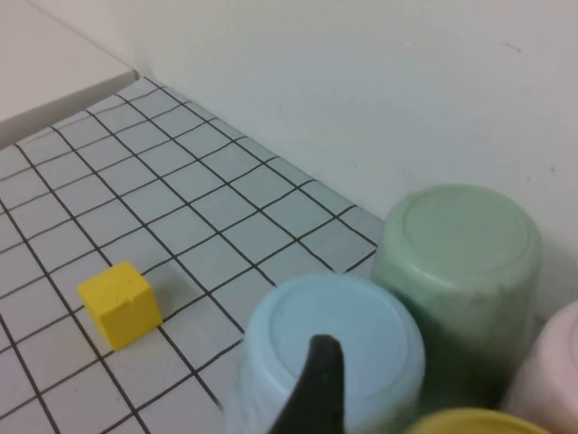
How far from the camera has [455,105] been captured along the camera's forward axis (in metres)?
0.330

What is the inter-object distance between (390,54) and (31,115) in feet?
1.508

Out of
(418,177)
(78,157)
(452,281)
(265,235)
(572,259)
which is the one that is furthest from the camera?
(78,157)

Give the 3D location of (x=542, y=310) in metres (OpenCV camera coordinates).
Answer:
(0.165, 0.055, 0.350)

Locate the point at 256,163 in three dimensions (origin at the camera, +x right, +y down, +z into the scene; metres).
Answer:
(-0.024, -0.057, 0.511)

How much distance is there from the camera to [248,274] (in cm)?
40.3

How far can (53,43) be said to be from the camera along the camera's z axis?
2.557ft

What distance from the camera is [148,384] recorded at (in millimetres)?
337

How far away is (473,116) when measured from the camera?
0.324 meters

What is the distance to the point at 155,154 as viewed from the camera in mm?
535

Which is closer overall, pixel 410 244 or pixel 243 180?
pixel 410 244

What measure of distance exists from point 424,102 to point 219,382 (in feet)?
0.711

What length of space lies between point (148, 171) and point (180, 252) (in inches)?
4.84

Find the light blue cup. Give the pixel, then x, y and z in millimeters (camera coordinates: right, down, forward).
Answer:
(377, 348), at (32, 41, 180)

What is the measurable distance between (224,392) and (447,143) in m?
0.208

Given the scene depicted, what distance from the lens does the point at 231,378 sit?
1.103 ft

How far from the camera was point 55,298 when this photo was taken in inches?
15.75

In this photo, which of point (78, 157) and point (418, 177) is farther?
point (78, 157)
